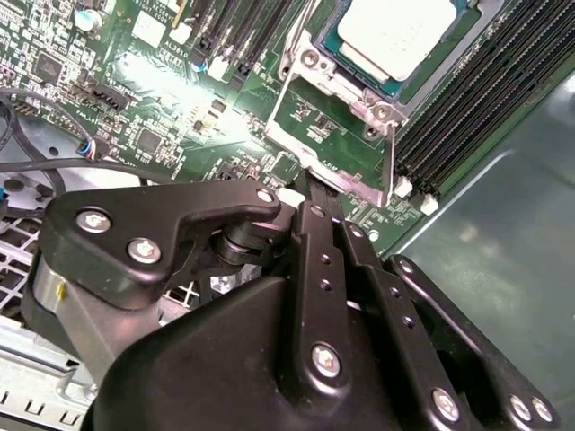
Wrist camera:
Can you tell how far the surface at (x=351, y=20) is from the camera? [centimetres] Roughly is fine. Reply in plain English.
The camera is 16 centimetres from the surface at (x=351, y=20).

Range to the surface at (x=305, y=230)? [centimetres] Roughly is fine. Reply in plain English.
Maybe 11 centimetres.

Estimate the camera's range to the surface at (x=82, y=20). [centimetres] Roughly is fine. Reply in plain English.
About 16 centimetres.

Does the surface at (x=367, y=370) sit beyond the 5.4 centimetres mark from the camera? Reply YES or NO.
YES

